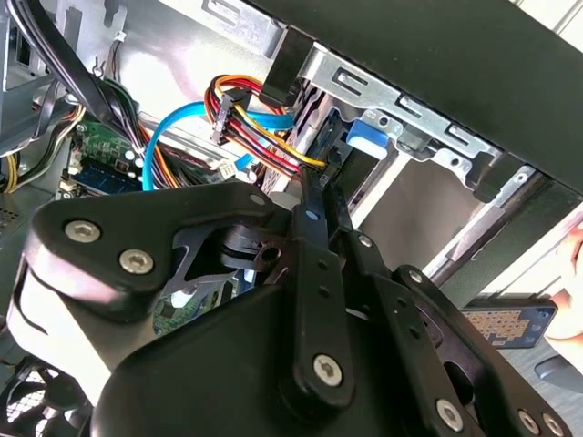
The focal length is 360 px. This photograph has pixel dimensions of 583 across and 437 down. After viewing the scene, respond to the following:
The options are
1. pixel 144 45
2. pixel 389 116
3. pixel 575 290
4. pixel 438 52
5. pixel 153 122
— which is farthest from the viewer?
pixel 575 290

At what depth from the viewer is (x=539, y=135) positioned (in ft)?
0.412

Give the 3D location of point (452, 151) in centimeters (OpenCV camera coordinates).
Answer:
(6.5, -2.6, 14.5)

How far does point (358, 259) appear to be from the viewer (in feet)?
0.369

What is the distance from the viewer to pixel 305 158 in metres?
0.154

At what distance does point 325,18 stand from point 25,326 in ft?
0.368

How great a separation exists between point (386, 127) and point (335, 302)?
0.085 metres

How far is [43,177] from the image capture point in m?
0.328

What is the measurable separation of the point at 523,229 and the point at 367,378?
0.111 meters

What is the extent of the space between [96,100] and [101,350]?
158 mm

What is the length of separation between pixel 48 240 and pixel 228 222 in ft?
0.147

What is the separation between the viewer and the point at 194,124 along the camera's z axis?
30.5 centimetres

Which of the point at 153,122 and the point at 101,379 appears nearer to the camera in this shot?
the point at 101,379

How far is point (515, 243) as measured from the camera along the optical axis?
0.151m

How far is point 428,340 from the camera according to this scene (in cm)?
8.5

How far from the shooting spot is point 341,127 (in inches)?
5.82

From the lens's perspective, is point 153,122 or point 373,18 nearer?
point 373,18

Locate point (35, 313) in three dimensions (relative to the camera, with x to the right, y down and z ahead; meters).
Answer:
(-0.053, 0.020, 0.074)

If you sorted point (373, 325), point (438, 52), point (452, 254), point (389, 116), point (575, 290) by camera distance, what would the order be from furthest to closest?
point (575, 290), point (452, 254), point (389, 116), point (438, 52), point (373, 325)

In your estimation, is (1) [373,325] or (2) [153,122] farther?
(2) [153,122]

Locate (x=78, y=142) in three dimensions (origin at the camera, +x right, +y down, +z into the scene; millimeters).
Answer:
(-172, -60, 290)

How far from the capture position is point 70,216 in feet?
0.241
